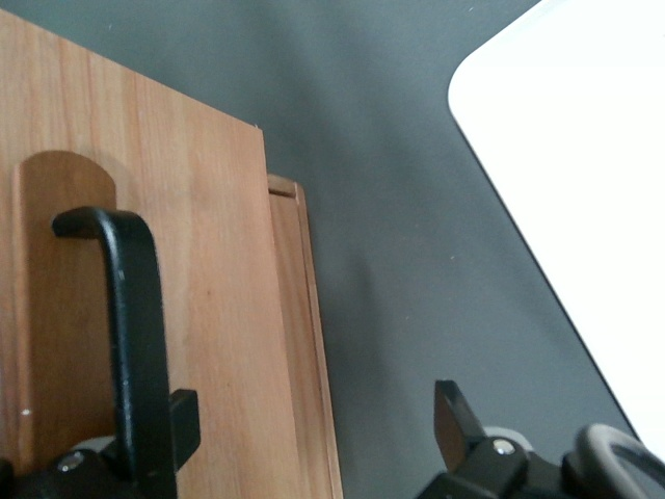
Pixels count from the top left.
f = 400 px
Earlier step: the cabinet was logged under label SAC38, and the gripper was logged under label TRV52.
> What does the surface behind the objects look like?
It is a plain, dark grey surface.
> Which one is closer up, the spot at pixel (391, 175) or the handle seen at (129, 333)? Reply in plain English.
Of the spot at pixel (391, 175) and the handle seen at (129, 333), the lower depth value goes to the handle seen at (129, 333).
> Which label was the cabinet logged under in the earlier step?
The cabinet was logged under label SAC38.
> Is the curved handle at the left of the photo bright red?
No, the curved handle at the left is black.
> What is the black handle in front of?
The black handle is in front of a light brown wooden panel.
